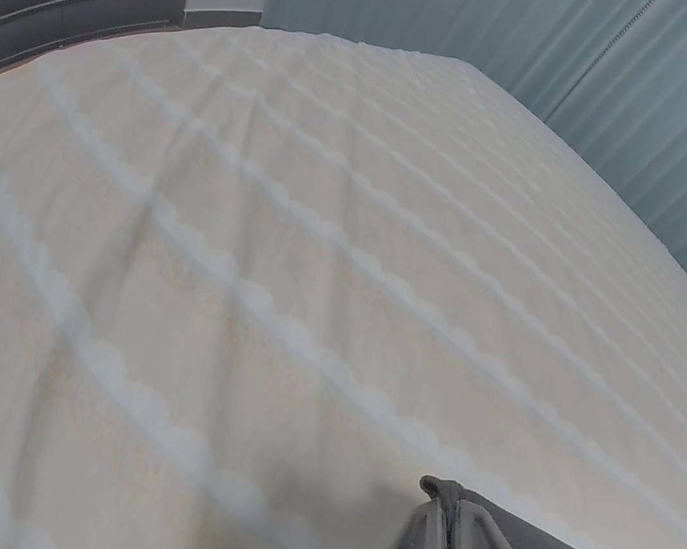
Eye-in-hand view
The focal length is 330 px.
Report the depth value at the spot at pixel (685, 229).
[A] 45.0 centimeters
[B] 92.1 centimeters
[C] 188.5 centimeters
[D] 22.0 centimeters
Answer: B
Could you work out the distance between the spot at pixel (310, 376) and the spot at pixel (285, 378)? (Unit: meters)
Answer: 0.013 meters
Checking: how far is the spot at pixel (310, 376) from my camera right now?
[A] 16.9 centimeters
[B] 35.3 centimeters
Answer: A
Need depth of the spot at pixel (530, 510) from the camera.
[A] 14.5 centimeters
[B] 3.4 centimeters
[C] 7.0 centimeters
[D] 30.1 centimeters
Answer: A
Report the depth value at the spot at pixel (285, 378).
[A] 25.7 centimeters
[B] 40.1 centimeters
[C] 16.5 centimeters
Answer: C
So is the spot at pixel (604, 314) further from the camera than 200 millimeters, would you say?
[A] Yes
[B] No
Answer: A
